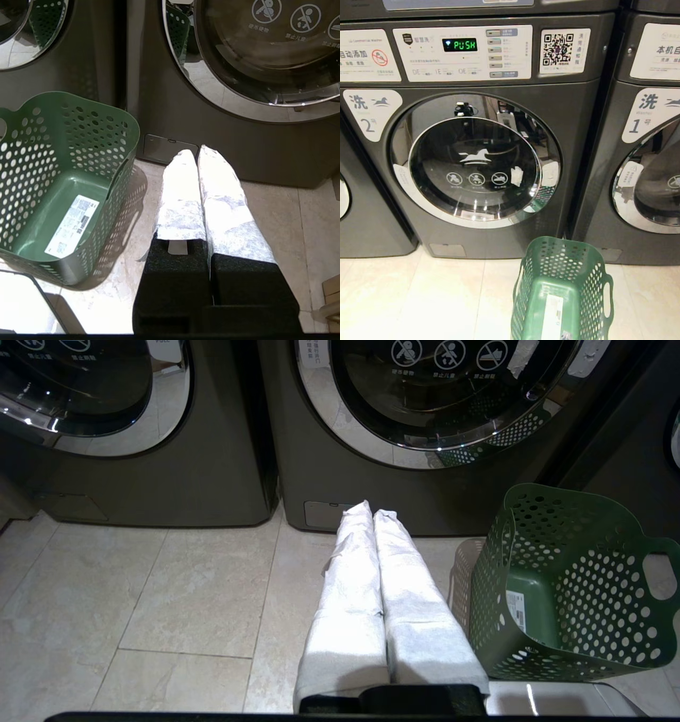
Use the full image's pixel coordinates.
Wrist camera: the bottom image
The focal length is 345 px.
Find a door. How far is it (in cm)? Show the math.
Pixel: (441, 393)
Edges: (312, 404), (566, 404)
Apparent size = 566 − 312 = 254 px
Real size ≈ 50.0 cm
Depth = focal length × real size ÷ apparent size = 345 × 50.0 ÷ 254 = 67.9 cm
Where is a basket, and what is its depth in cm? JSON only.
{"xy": [574, 584], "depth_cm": 85.5}
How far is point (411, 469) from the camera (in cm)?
81.1
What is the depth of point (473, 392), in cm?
67.1
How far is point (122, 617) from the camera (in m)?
0.925
